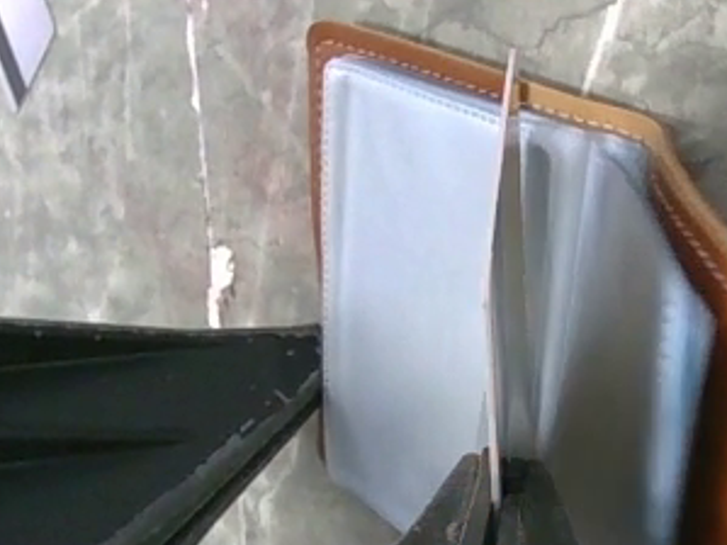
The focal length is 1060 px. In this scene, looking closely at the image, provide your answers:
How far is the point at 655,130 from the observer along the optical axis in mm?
152

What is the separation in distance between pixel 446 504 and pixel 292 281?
141mm

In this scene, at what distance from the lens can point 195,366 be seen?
232mm

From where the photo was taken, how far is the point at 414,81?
182 millimetres

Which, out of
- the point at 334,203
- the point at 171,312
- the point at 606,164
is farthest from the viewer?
the point at 171,312

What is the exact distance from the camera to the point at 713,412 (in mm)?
121

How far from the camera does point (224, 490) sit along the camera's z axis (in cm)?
22.2

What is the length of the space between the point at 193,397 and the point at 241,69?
0.079 m

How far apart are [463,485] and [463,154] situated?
6.6 centimetres

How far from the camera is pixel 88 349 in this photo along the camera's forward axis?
232 millimetres

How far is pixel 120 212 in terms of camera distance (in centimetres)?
32.8

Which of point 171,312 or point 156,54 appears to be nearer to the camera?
point 156,54

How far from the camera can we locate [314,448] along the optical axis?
26.4cm

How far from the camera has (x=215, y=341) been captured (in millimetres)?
233

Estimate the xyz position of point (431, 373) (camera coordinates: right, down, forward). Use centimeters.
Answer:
(1.3, 1.9, 20.0)

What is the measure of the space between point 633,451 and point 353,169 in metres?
0.088

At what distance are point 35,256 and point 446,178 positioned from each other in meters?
0.250

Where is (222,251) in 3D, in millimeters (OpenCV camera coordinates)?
(-35, -5, 282)

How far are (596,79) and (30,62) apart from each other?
0.779ft

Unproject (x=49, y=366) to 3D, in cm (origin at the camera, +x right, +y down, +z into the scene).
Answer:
(-6.4, 2.0, 23.2)

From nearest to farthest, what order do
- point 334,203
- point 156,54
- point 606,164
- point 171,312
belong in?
point 606,164 < point 334,203 < point 156,54 < point 171,312

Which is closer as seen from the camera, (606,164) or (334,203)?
(606,164)

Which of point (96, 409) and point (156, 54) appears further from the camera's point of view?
point (156, 54)
